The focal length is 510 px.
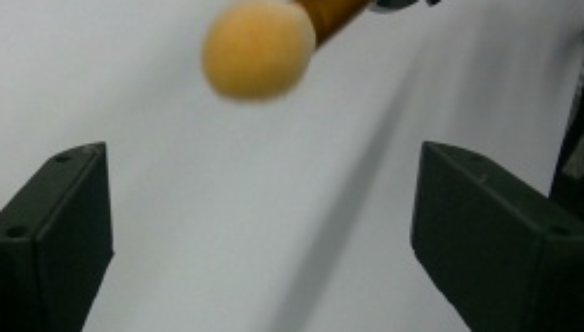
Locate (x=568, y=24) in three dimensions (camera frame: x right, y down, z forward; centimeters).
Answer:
(19.0, -9.9, 37.7)

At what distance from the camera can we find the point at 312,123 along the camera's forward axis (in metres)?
0.292

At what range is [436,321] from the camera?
0.252 metres

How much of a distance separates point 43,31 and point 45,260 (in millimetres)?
260

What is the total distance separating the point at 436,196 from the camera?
97 millimetres

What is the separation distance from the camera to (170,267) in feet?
0.770

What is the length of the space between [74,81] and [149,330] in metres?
0.143

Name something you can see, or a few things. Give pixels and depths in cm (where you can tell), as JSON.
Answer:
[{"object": "brush", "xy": [279, 36]}, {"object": "table", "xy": [17, 1], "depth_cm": 28.9}]

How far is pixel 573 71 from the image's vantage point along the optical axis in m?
0.354

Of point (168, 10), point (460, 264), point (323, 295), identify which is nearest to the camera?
point (460, 264)

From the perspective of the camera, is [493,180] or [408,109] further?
[408,109]

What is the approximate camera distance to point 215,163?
0.266 meters

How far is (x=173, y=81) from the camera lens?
0.285 m

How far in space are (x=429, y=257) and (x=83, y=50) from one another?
0.817ft

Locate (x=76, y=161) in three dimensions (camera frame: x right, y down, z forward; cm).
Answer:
(-3.8, -0.1, 8.7)

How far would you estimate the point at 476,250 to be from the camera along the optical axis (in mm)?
86

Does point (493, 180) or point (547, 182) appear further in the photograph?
point (547, 182)

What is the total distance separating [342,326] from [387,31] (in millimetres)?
192
